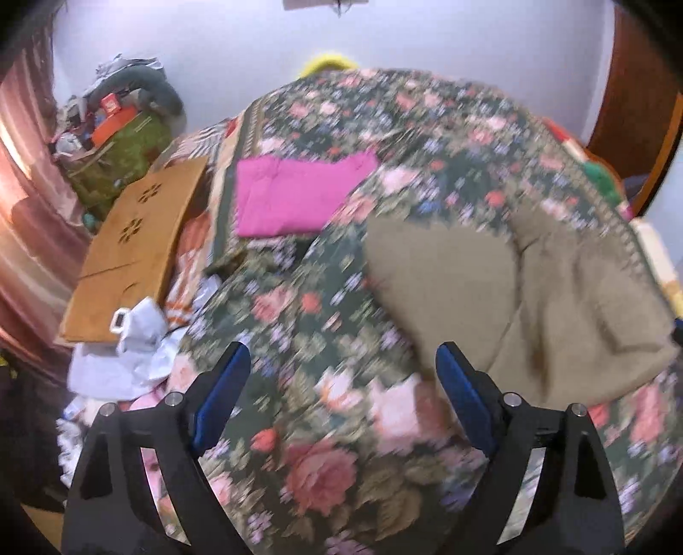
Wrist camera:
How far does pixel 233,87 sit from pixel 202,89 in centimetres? 18.5 cm
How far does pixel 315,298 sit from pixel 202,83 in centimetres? 153.1 cm
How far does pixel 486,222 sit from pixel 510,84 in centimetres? 171.7 cm
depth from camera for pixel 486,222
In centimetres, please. 27.4 cm
